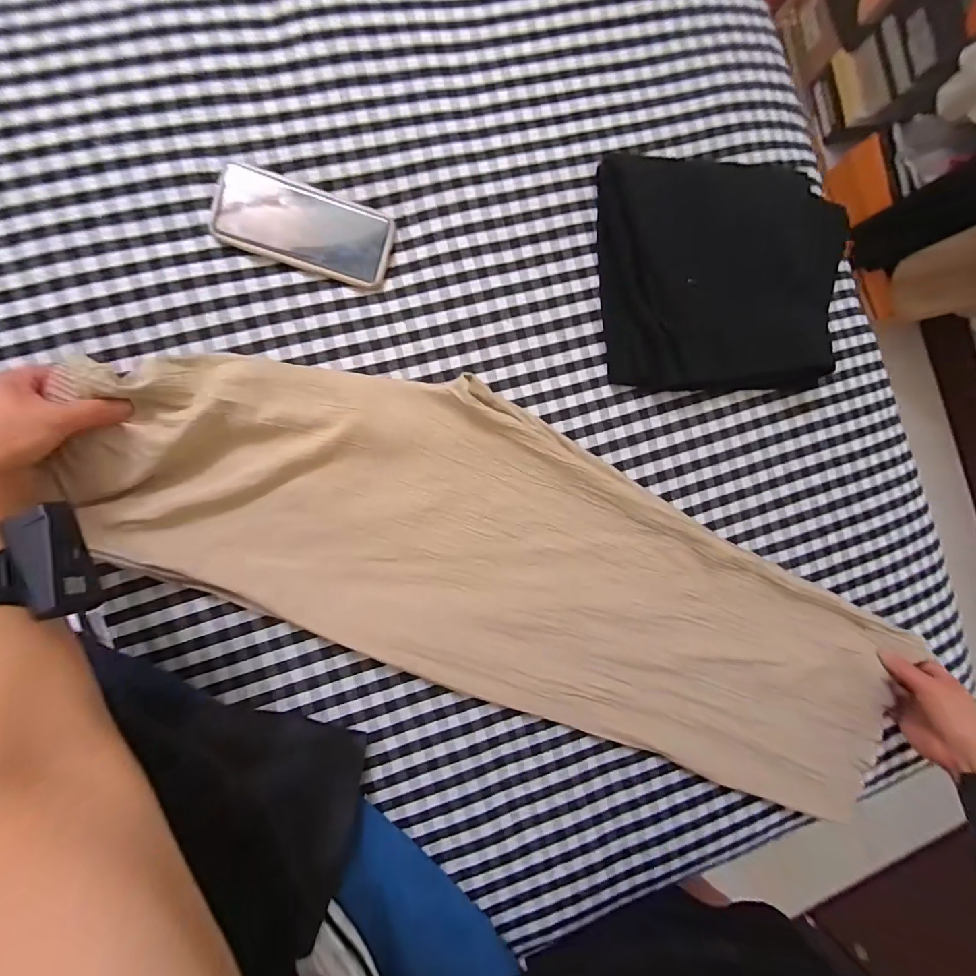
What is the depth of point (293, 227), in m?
0.427
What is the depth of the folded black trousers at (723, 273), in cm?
46.7
